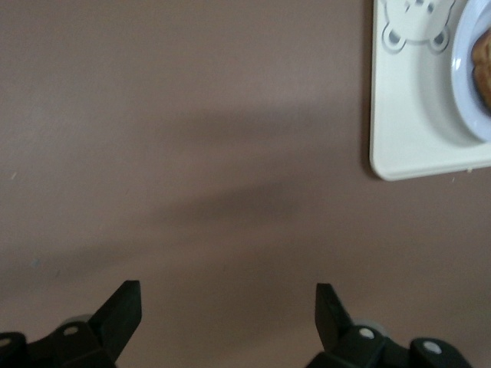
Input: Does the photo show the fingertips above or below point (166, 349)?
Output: above
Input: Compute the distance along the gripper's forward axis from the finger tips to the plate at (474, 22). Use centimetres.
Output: around 21.2 centimetres
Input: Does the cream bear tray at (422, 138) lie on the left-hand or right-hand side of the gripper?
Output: right
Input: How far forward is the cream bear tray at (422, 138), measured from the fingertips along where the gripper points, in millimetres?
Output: around 241 millimetres
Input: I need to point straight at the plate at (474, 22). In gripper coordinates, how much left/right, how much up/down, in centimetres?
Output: 28.0 centimetres right, 24.1 centimetres up
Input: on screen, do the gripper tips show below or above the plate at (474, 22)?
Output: below
